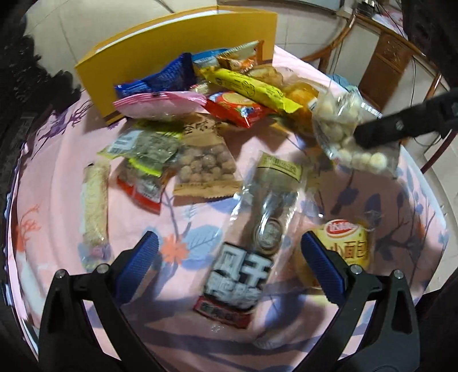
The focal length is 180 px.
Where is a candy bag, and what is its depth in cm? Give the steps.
Location: (207, 168)
Edge pixels: (206, 198), (215, 132)
Span in pixels = √((215 - 206)² + (198 - 132)²) = 67 px
Real span ≈ 5.9 cm
Distance from the camera = focal length · real span / span in pixels = 180 · 5.9 / 67 = 15.9 cm
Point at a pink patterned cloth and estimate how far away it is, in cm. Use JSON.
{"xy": [291, 317], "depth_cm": 10.8}
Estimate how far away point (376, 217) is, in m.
0.143
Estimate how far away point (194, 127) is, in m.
0.156
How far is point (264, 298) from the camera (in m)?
0.119
